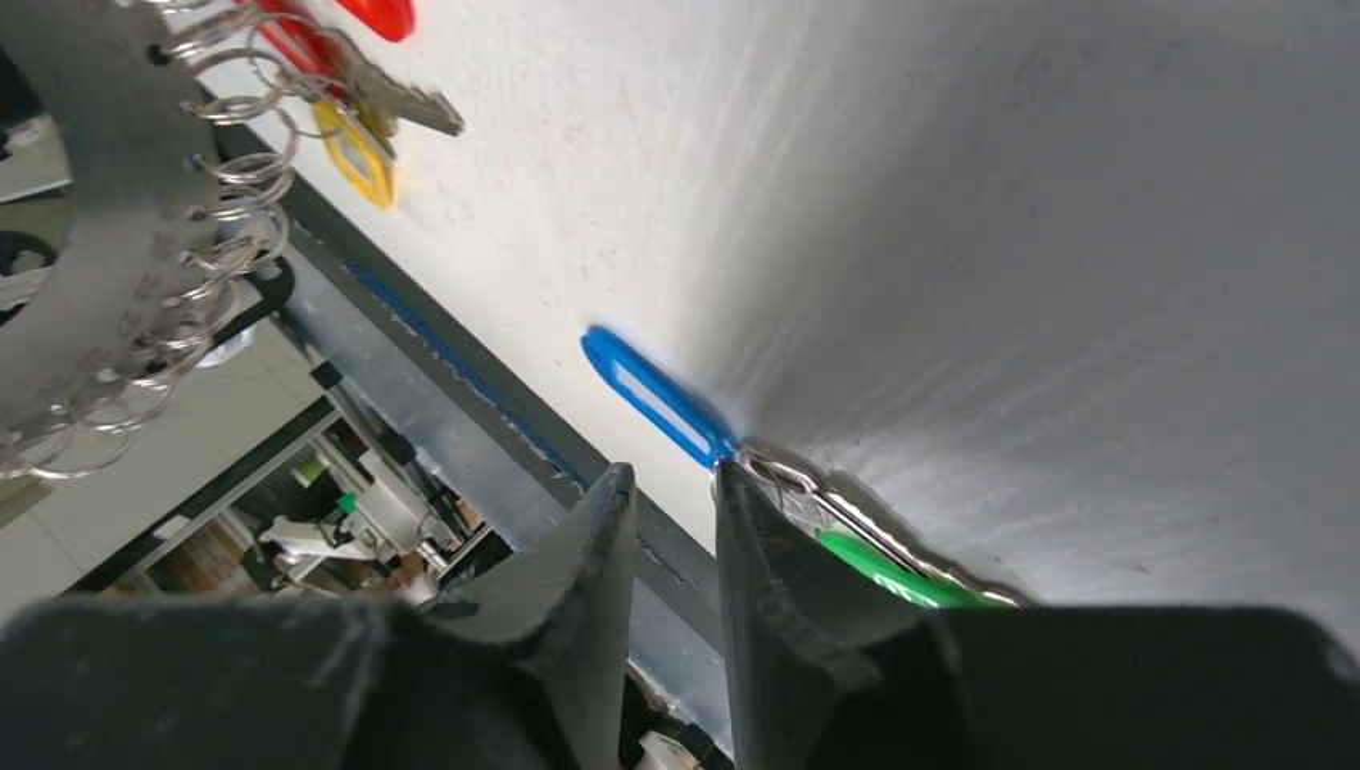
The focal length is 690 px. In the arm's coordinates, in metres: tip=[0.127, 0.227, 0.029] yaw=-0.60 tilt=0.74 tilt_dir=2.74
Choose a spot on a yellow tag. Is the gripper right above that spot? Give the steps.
Yellow tag: pixel (361, 159)
Spot straight below the gripper: (730, 417)
Error right in the image ≈ -0.130 m
Error up in the image ≈ 0.006 m
Image right, in the arm's axes = (cos(yaw), sin(yaw)) = (cos(-0.60), sin(-0.60)) = (0.825, -0.565)
Image up, in the arm's axes = (-sin(yaw), cos(yaw)) = (0.565, 0.825)
Move = error right × image right + error up × image up = -0.130 × (0.825, -0.565) + 0.006 × (0.565, 0.825) = (-0.104, 0.078) m
Goal = tip + move = (0.127, 0.227) + (-0.104, 0.078) = (0.023, 0.305) m
Distance to move = √((-0.104)² + 0.078²) = 0.130 m
Lined up (within 0.02 m)? 0.130 ≥ 0.02, so no
